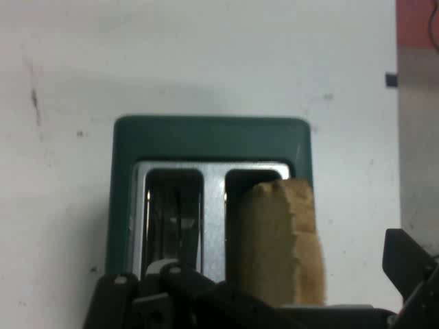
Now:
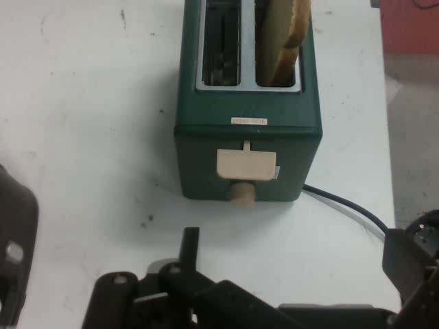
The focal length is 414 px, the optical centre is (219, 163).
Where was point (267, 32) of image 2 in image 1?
[247, 246]
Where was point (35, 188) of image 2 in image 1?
out of view
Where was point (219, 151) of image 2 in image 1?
out of view
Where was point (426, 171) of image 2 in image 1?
[417, 195]
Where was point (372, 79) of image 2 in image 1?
[386, 209]
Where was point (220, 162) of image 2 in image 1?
out of view
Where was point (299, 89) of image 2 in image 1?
out of view
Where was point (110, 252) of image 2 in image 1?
out of view
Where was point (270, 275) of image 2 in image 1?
out of view
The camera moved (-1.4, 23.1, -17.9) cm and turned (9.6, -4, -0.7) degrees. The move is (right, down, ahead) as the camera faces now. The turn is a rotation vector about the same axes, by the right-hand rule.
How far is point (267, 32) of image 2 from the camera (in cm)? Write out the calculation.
In image 1: (247, 246)
Lens distortion: small
Without the rotation = (247, 246) rotated by (-9.6, 4, 0.7) degrees = (277, 323)
Parallax in y = 323 − 32 = 291 px
Pixels from centre = 323 − 163 = 160 px
Depth = (focal length × move down − pixels from centre × move ahead) / parallax = (414 × 23.1 − 160 × (-17.9)) / 291 = (9563.4 − (-2864)) / 291 = 12427.4 / 291 = 42.7 cm
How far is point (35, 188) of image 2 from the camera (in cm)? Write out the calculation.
In image 1: out of view, so can't triangulate
Estimated depth ≈ 50.1 cm
